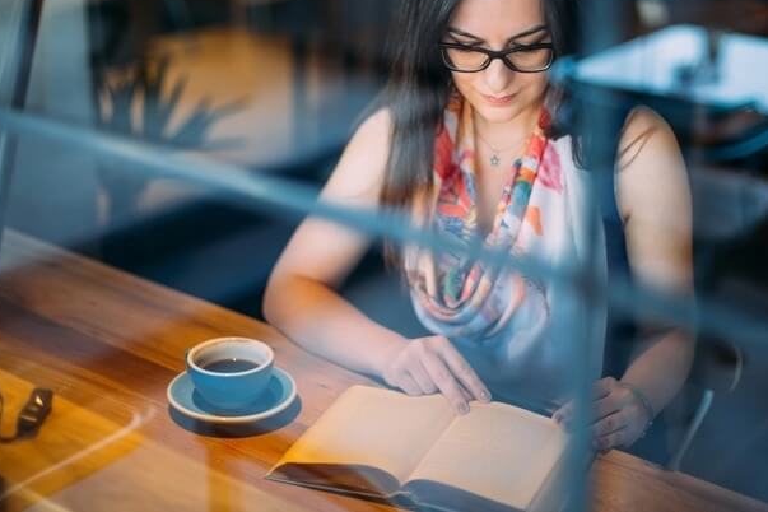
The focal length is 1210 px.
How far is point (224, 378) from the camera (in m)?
0.850
